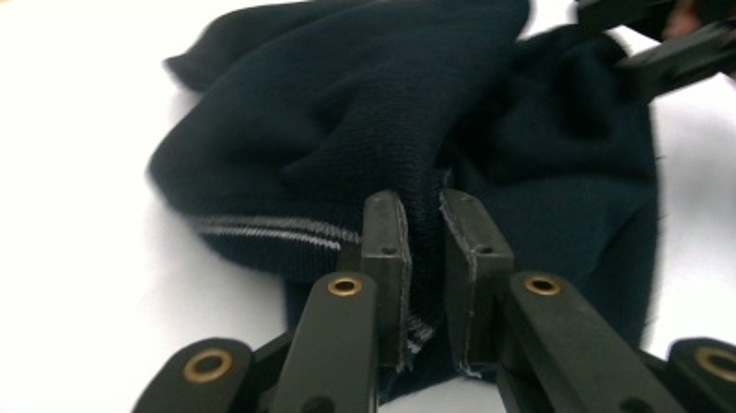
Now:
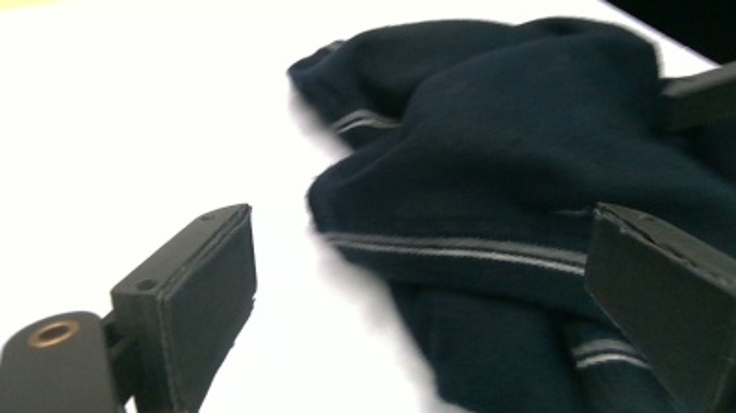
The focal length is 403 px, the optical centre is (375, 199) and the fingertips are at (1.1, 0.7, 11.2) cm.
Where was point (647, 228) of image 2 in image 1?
[455, 205]
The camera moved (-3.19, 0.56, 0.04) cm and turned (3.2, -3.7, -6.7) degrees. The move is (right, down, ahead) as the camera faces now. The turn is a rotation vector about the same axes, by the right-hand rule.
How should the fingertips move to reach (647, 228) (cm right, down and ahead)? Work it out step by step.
Match in image 1: (455, 205)
Lens distortion: small
With the camera's turn undone = (455, 205) rotated by (-3.2, 3.7, 6.7) degrees = (480, 239)
Shift in x = 480 - 647 = -167 px
Pixels from centre = 480 - 375 = 105 px
Depth = (focal length * move right - pixels from centre * move ahead) / shift = (403 * (-3.19) - 105 * 0.04) / (-167) = (-1285.57 - 4.2) / (-167) = -1289.77 / (-167) = 7.7 cm
Right of the camera = (x - centre x) * depth / focal length = (647 - 375) * 7.7 / 403 = 5.2 cm
Down from the camera = (y - centre y) * depth / focal length = (228 - 199) * 7.7 / 403 = 0.6 cm
Offset = (right, down, depth) - fingertips = (5.2, 0.6, 7.7) - (1.1, 0.7, 11.2) = (4.1, -0.1, -3.5) cm
Would closing now pinch that exact spot? maybe
